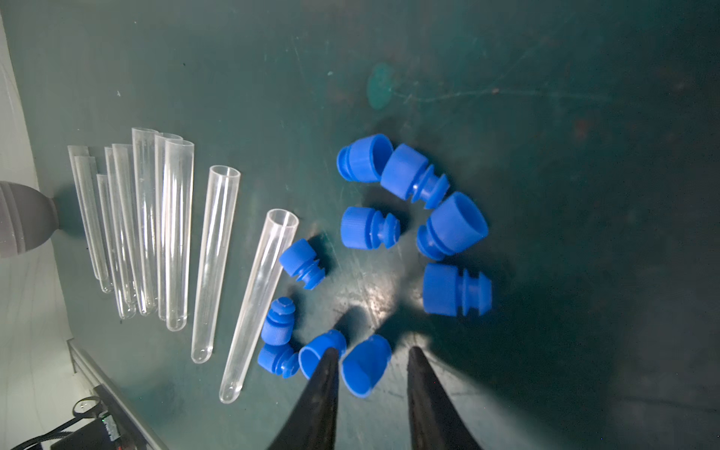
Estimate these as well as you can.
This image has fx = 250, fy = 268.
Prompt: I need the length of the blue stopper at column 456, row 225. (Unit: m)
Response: About 0.022 metres

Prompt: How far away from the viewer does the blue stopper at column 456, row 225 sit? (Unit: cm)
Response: About 7.7 centimetres

